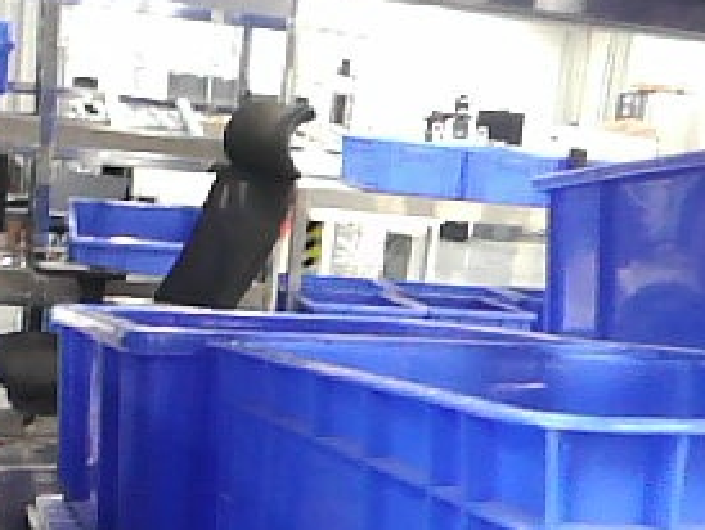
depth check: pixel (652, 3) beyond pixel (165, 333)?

Yep

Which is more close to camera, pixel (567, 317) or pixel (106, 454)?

Pixel (106, 454)

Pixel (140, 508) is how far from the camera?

0.730m

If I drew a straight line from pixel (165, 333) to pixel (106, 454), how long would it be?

0.123m

